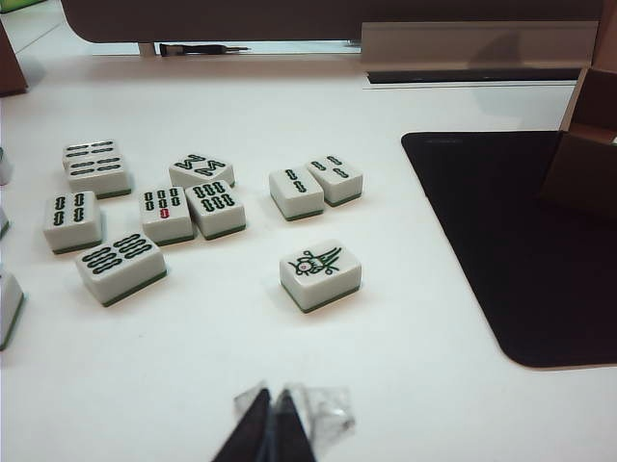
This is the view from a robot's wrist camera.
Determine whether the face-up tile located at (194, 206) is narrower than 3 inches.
Yes.

